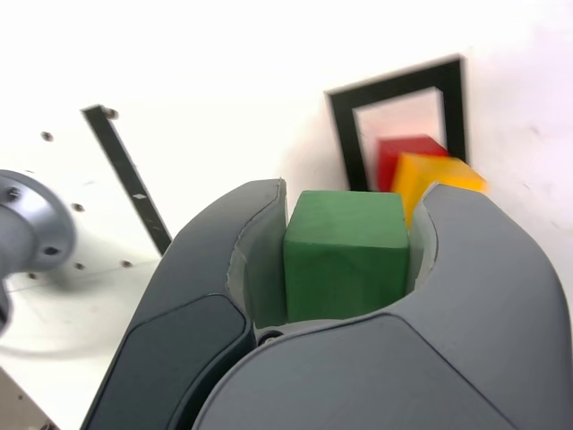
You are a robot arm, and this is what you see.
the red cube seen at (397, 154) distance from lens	245 mm
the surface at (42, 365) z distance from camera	433 mm
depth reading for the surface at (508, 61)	242 mm
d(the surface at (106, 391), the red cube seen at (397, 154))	227 mm
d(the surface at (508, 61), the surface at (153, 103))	262 mm
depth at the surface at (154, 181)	303 mm
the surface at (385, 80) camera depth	253 mm
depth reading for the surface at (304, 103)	265 mm
